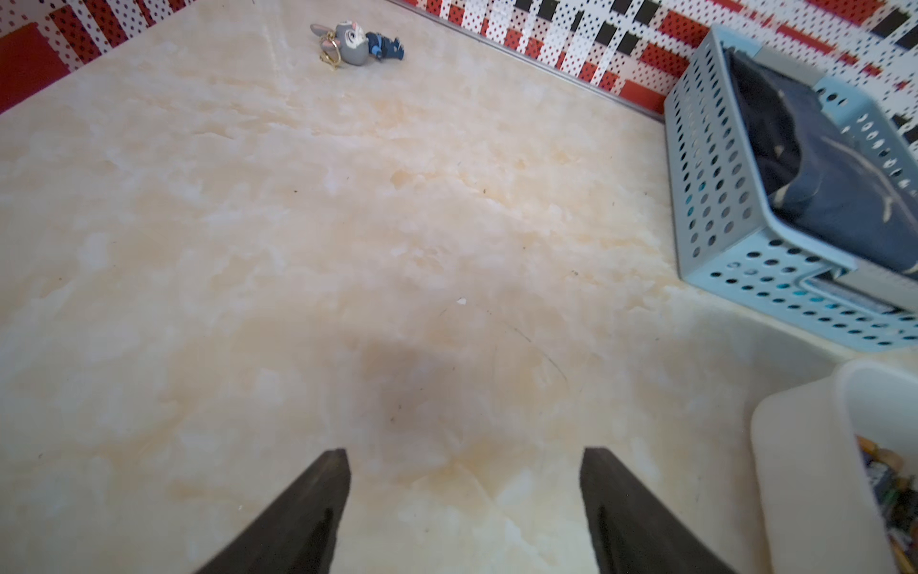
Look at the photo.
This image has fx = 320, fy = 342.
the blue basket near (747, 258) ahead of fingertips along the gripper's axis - 16 centimetres.
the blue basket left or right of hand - Right.
